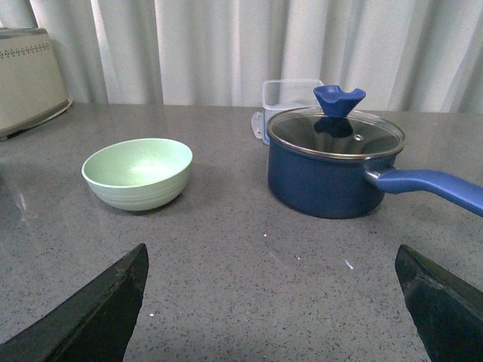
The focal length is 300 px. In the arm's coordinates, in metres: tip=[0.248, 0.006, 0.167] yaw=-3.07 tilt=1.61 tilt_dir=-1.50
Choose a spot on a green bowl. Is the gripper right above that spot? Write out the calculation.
Green bowl: at (136, 175)
Where the gripper would land: below the picture
Error right in the picture: about -0.167 m
Error up in the picture: about 0.318 m
Picture right, in the arm's axes = (cos(yaw), sin(yaw)) = (cos(-3.07), sin(-3.07)) = (-0.997, -0.072)
Picture up, in the arm's axes = (-sin(yaw), cos(yaw)) = (0.072, -0.997)
Move = error right * picture right + error up * picture up = -0.167 * (-0.997, -0.072) + 0.318 * (0.072, -0.997) = (0.189, -0.305) m
Goal = tip + move = (0.248, 0.006) + (0.189, -0.305) = (0.437, -0.299) m
Length of the move = sqrt(0.189^2 + (-0.305)^2) = 0.359 m
Lined up (within 0.02 m)? 0.359 >= 0.02, so no
